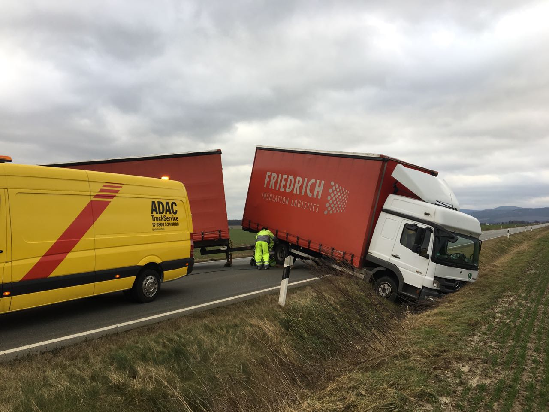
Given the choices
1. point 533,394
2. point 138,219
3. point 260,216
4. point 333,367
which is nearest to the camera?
point 533,394

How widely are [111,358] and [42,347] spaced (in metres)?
1.23

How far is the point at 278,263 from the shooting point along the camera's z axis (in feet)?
42.7

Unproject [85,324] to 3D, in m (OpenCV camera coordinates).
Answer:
(-3.04, 1.90, 5.86)

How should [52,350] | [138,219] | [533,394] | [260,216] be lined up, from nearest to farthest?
[533,394] < [52,350] < [138,219] < [260,216]

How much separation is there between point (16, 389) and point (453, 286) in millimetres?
7631

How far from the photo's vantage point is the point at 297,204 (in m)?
11.4

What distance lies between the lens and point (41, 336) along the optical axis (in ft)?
17.3

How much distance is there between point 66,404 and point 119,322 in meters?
2.75

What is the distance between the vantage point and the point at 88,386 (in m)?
3.61

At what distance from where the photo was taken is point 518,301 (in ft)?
22.0

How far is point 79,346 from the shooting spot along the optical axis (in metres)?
4.80

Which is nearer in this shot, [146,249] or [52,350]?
[52,350]

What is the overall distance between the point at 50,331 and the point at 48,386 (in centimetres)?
230

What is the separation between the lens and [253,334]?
5246 millimetres

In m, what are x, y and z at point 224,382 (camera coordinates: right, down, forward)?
(-0.53, 1.89, 3.91)

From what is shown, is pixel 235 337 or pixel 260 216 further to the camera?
pixel 260 216

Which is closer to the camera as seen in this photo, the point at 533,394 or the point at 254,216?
the point at 533,394

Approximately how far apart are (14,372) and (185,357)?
180cm

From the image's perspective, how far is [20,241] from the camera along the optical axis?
17.0 ft

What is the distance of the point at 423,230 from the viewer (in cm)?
773

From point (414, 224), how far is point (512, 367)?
4534 millimetres

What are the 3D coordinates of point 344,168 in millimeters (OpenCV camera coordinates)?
(1914, -1042, 10023)
